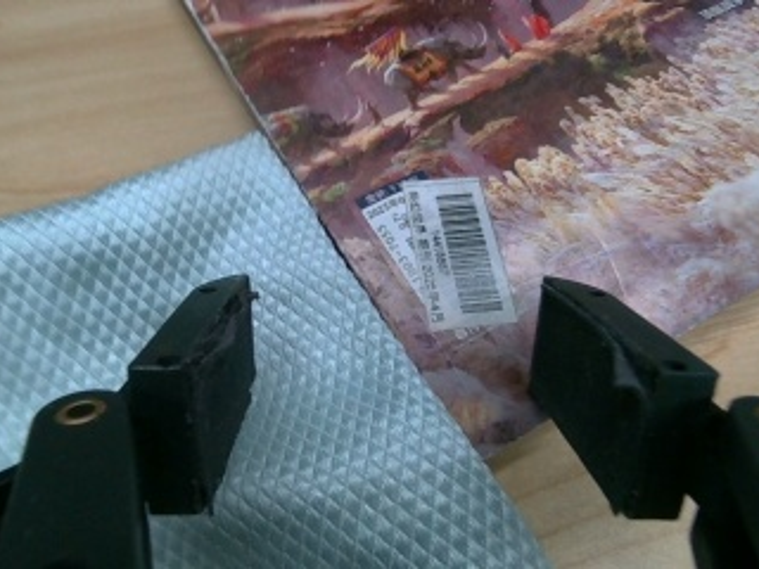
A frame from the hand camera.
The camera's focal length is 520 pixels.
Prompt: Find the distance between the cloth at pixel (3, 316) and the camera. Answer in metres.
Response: 0.112 m.

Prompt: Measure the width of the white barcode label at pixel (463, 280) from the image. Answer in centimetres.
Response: 2.0 cm.

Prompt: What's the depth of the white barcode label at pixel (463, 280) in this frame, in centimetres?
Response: 12.3 cm.

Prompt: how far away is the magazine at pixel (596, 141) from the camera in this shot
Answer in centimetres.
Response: 14.2 cm.

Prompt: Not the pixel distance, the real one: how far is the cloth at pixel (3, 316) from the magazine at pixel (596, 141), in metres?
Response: 0.155 m.

